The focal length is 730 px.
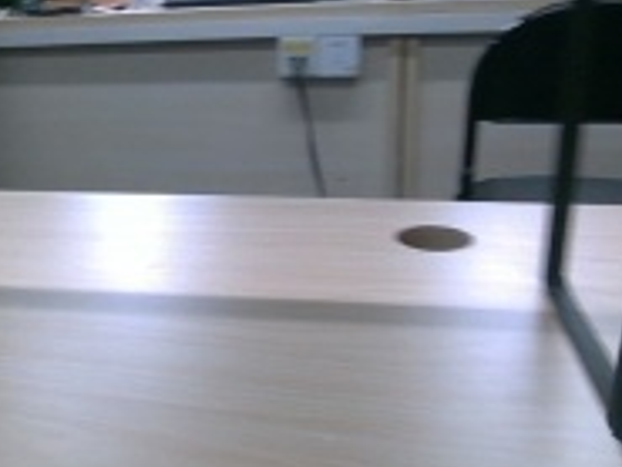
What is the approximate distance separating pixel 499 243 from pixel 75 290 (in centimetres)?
28.7

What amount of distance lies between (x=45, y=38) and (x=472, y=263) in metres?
1.394

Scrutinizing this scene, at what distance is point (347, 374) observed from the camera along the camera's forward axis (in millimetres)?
358

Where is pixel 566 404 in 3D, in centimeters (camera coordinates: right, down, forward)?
(11.0, 7.6, 34.0)

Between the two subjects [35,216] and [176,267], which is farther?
[35,216]

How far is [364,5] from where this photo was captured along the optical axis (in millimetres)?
1538

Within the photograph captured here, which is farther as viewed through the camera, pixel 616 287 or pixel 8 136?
pixel 8 136

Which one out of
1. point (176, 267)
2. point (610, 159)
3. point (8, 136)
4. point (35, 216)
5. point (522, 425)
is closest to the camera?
point (522, 425)

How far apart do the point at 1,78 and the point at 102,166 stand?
1.038 feet

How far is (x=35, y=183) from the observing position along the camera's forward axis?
1.733m

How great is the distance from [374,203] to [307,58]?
101.8cm

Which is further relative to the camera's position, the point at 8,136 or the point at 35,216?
the point at 8,136

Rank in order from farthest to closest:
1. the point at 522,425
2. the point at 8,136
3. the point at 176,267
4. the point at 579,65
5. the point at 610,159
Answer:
the point at 8,136 → the point at 610,159 → the point at 176,267 → the point at 579,65 → the point at 522,425

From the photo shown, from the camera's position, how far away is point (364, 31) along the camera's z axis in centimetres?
154.6

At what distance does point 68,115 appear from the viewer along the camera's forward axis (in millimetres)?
1667

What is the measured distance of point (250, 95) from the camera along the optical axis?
5.281ft

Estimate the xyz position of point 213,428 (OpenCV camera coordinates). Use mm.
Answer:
(-43, 85, 315)

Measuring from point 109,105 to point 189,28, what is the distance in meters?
0.265

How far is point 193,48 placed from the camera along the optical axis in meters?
1.588

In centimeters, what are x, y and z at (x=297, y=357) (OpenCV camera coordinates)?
(-0.8, 6.3, 37.3)

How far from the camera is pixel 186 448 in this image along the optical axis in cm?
30.0

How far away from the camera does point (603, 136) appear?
148.7 centimetres

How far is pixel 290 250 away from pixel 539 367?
19.6 cm
